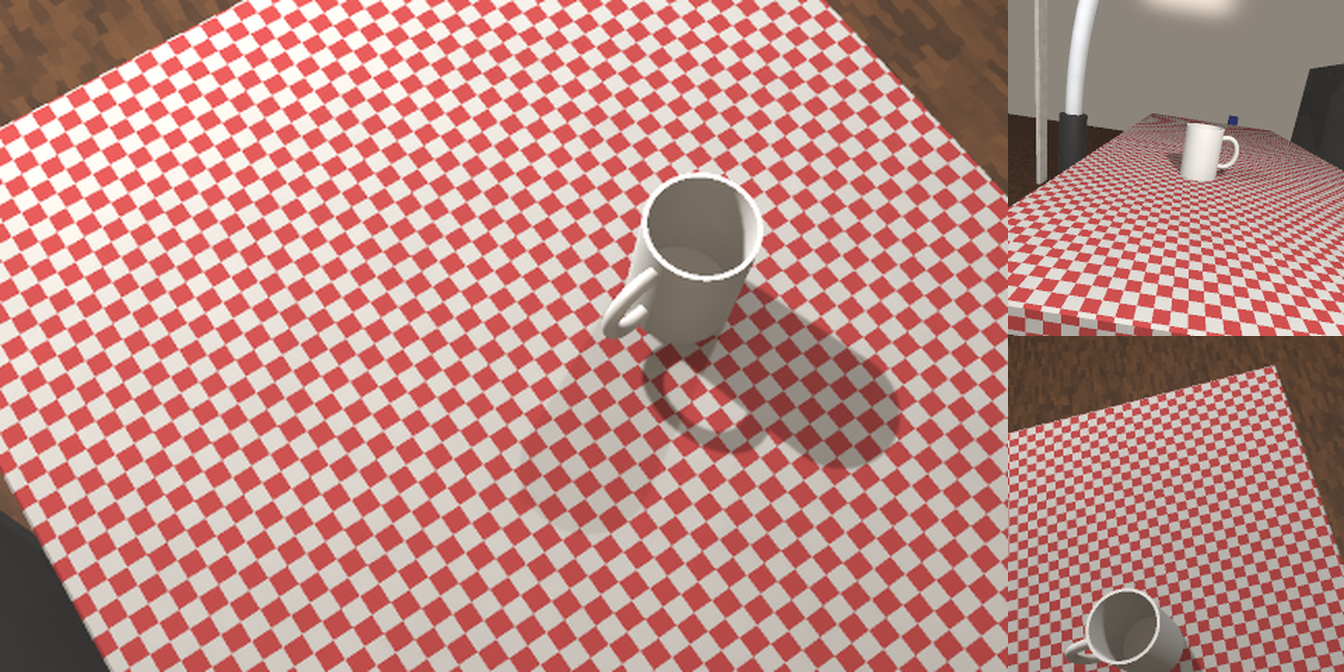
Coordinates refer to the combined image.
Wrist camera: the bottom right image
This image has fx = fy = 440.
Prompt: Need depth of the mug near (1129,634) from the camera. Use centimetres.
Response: 48.1

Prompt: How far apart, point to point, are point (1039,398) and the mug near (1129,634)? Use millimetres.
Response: 1602

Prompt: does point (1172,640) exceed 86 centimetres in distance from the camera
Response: no

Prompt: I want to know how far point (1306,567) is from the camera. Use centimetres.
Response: 47.4

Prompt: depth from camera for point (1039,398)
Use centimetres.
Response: 189.7

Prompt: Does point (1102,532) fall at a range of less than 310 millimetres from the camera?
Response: no

